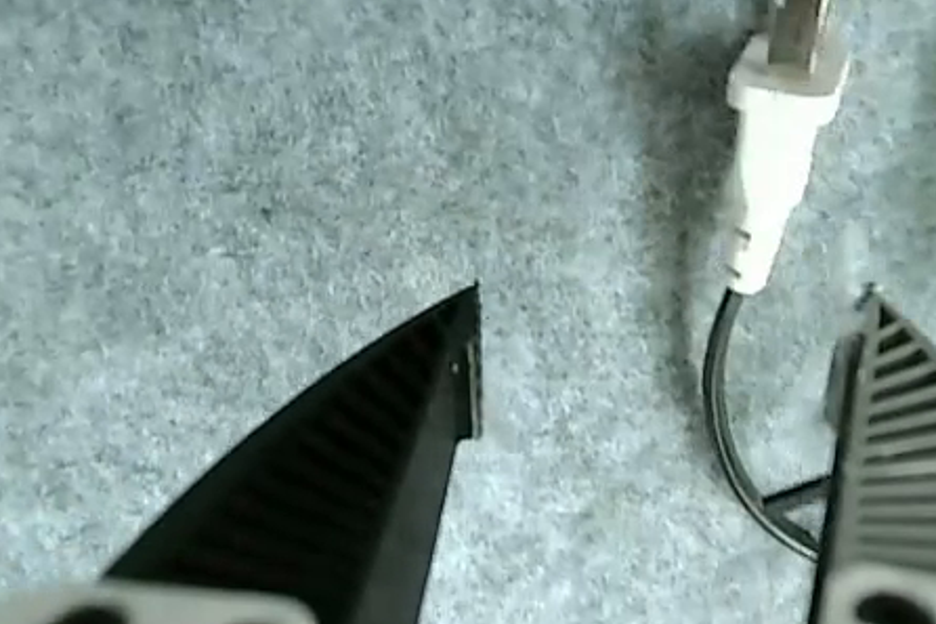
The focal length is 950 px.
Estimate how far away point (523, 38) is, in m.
0.145
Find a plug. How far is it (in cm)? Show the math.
Location: (788, 80)
Endpoints: (729, 97), (817, 133)
Size in pixels = √((817 - 729)² + (133 - 97)²) = 95 px
Physical size ≈ 1.3 cm
Distance = focal length × physical size / size in pixels = 950 × 1.3 / 95 = 13.0 cm
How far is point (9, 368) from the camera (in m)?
0.175
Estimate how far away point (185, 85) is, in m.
0.149
